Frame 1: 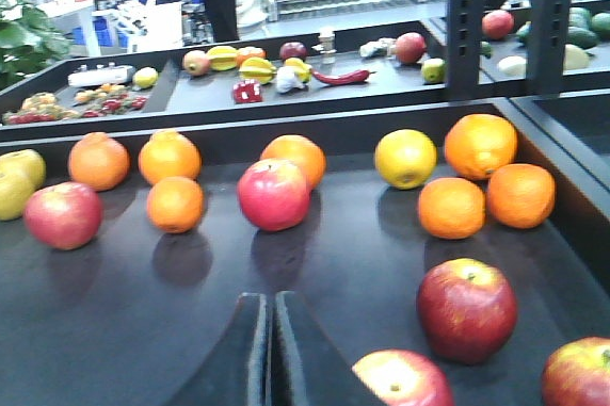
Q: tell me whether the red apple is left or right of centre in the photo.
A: right
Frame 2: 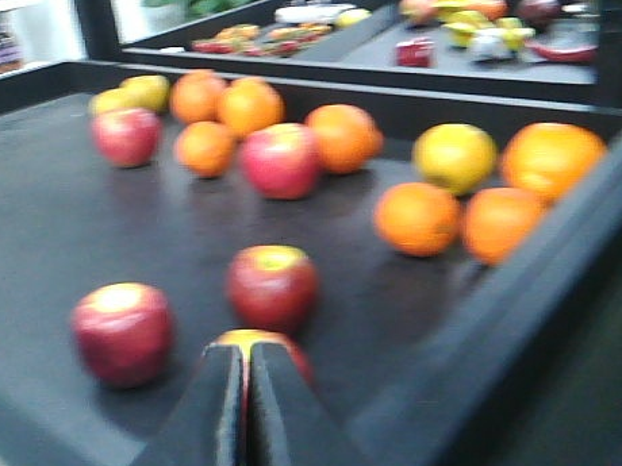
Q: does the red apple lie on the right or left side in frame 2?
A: left
